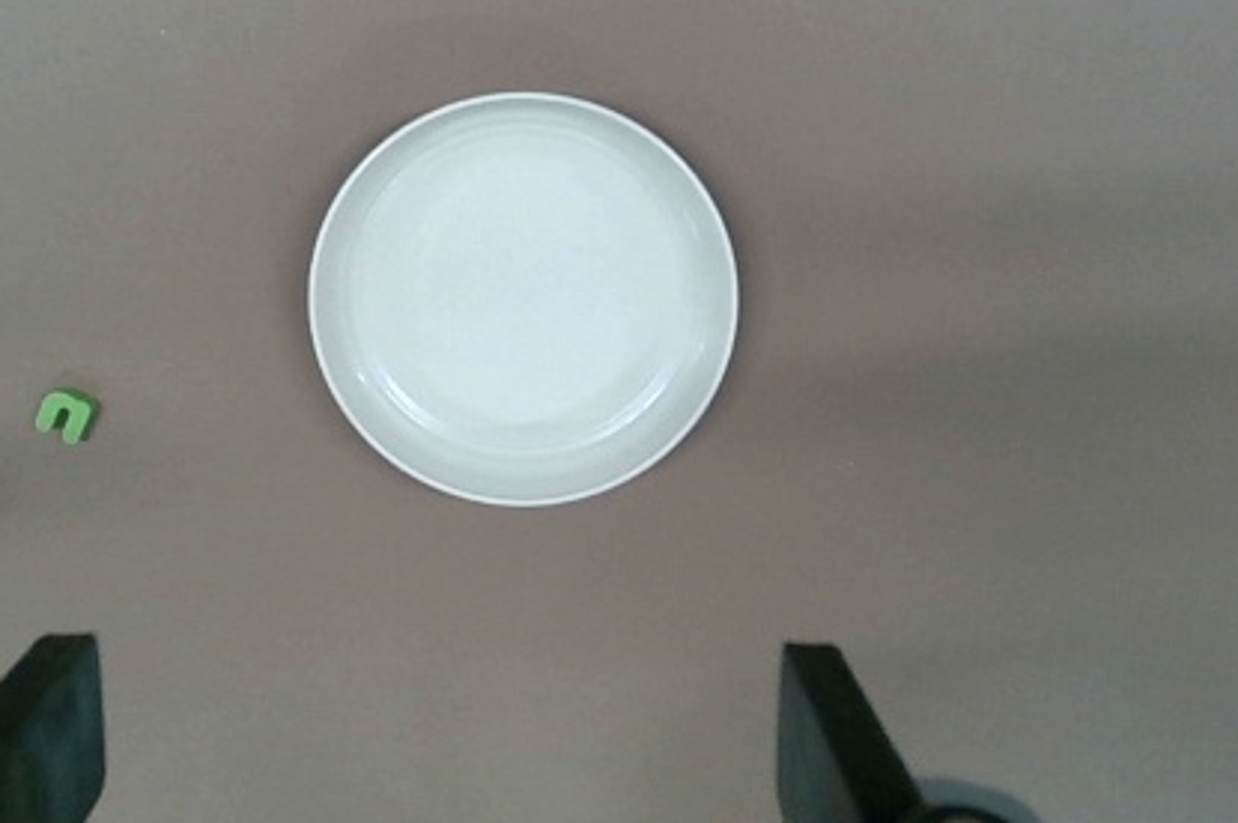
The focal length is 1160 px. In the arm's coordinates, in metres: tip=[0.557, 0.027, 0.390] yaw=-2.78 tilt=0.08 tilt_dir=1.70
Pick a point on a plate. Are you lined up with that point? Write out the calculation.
Plate: pixel (523, 281)
Spot straight below the gripper: (509, 217)
Offset right in the picture ≈ 0.006 m
Offset up in the picture ≈ -0.032 m
Picture right, in the arm's axes = (cos(yaw), sin(yaw)) = (cos(-2.78), sin(-2.78)) = (-0.935, -0.354)
Picture up, in the arm's axes = (-sin(yaw), cos(yaw)) = (0.354, -0.935)
Move = offset right * picture right + offset up * picture up = 0.006 * (-0.935, -0.354) + (-0.032) * (0.354, -0.935) = (-0.017, 0.028) m
New position = tip + move = (0.557, 0.027) + (-0.017, 0.028) = (0.540, 0.055) m
Length of the move = sqrt((-0.017)^2 + 0.028^2) = 0.033 m
Lined up (within 0.02 m)? 0.033 >= 0.02, so no
